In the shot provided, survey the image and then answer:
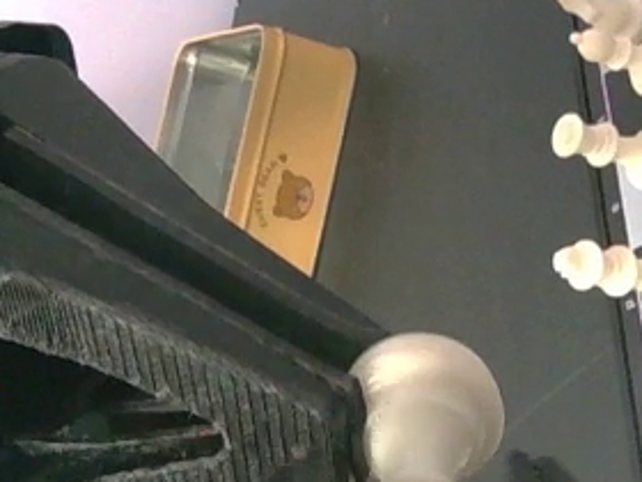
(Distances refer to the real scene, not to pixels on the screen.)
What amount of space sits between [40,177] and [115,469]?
1.59 inches

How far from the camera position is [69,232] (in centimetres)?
11.2

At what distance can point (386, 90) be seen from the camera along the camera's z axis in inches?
18.43

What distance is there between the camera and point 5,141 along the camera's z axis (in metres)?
0.126

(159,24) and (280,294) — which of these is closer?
(280,294)

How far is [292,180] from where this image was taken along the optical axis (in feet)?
1.622

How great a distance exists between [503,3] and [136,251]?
0.979ft

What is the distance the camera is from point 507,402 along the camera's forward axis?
0.334 metres

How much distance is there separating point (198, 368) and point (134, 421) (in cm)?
3.3

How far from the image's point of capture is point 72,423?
0.141 meters

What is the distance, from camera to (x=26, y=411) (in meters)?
0.141

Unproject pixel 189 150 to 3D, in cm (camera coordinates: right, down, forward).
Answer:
(-9.4, -6.5, 65.0)

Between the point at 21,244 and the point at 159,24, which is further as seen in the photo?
the point at 159,24

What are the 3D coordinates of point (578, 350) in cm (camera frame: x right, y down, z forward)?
(8.9, 3.7, 30.5)

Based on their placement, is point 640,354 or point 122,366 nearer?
point 122,366

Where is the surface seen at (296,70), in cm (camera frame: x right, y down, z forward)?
(-1.3, -9.3, 48.7)

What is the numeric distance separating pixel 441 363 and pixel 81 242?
1.79 inches

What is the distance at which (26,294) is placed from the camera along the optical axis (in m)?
0.106

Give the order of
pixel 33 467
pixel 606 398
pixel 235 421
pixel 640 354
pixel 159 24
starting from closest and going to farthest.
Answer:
pixel 235 421 < pixel 33 467 < pixel 640 354 < pixel 606 398 < pixel 159 24

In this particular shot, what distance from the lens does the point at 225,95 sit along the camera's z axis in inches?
25.84

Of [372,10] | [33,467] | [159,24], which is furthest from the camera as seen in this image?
[159,24]
